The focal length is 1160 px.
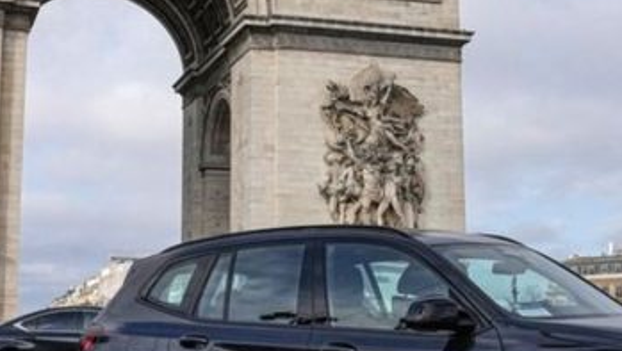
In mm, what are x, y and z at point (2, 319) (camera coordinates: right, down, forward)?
(-6095, 2861, 22744)

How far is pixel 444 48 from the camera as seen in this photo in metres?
26.9

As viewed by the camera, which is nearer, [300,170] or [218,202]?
[300,170]

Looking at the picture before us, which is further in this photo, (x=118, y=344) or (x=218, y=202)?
(x=218, y=202)

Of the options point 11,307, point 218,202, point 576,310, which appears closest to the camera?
point 576,310

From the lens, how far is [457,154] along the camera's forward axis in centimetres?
2655

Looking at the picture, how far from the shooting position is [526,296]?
19.0ft

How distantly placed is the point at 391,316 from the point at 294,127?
768 inches

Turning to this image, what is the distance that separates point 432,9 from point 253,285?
21275 mm

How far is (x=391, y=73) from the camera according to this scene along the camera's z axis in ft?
86.0

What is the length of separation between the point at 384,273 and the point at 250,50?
1979 cm

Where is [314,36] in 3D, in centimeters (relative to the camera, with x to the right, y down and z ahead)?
(8, -309, 2567)

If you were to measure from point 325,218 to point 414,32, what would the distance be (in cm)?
485

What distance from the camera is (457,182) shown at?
86.9ft

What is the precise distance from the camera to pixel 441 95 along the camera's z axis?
26.7m

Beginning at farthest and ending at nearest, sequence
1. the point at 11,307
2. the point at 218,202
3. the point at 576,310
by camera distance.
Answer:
the point at 218,202 > the point at 11,307 > the point at 576,310

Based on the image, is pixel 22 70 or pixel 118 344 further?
pixel 22 70

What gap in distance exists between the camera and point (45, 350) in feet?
57.2

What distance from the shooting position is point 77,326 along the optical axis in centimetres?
1794

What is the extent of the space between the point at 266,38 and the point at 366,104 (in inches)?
104

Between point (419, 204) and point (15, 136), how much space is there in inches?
352

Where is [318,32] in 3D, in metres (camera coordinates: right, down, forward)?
(0.16, -3.17, 25.67)

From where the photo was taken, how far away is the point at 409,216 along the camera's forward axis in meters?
25.6
